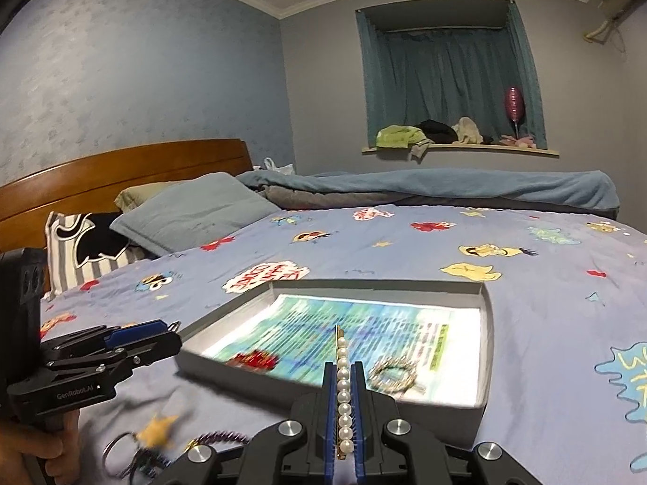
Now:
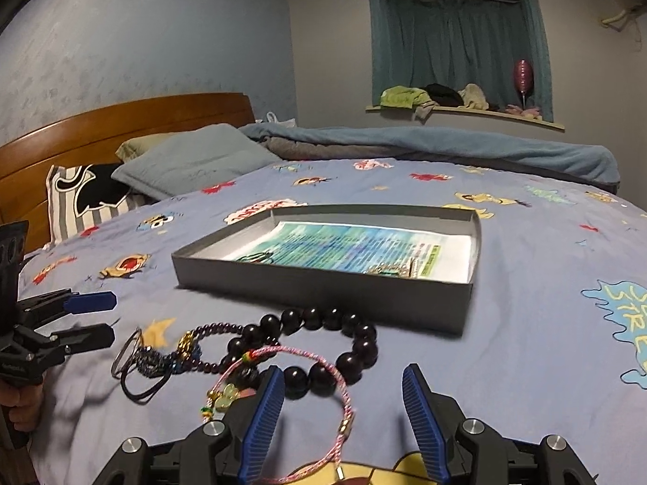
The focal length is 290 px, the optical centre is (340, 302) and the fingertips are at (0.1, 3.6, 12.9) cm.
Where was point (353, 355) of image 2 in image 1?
out of view
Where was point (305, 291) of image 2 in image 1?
[308, 397]
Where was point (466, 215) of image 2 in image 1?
[474, 288]
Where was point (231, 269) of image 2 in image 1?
[230, 371]
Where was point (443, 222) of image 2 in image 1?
[451, 295]
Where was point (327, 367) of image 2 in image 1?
out of view
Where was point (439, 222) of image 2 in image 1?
[446, 295]
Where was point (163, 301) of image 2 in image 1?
[164, 391]
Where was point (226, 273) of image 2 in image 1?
[226, 374]
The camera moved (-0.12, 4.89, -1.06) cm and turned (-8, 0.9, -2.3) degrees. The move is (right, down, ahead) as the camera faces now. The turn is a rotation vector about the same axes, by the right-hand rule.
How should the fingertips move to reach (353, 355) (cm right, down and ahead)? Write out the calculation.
Match in image 1: out of view, so can't triangulate
Depth ≈ 15.0 cm
Right of the camera = (x - centre x) · depth / focal length = (353 - 340) · 15.0 / 290 = 0.7 cm
Down from the camera = (y - centre y) · depth / focal length = (355 - 302) · 15.0 / 290 = 2.7 cm
Offset = (right, down, depth) - fingertips = (0.7, 2.7, 15.0) - (0.1, 3.6, 12.9) = (0.6, -0.9, 2.1) cm
Between the fingers? no
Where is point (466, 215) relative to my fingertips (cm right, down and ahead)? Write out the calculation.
Match in image 1: (474, 288)
Lens distortion: too large to triangulate
Depth ≈ 30.0 cm
Right of the camera ≈ 14.4 cm
Down from the camera ≈ -10.0 cm
Offset = (right, down, depth) - fingertips = (14.4, -10.0, 30.0) - (0.1, 3.6, 12.9) = (14.3, -13.6, 17.1) cm
Between the fingers? no
